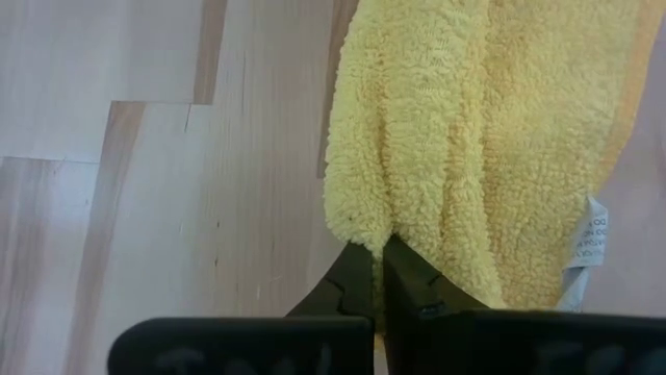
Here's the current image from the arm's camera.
**What distance is the white label located at (x=588, y=253) from the camera at?
(A) 298 mm
(B) 142 mm
(C) 98 mm
(D) 206 mm**
C

**Estimate depth: the spot at (x=79, y=235).
(A) 60 mm
(B) 111 mm**
B

**Not the pixel distance, the real one: how far is the spot at (x=79, y=235) from the white label located at (x=588, y=253)?
(A) 160 mm
(B) 235 mm**
A

**Find the depth of the spot at (x=68, y=341).
(A) 60 mm
(B) 108 mm**
B

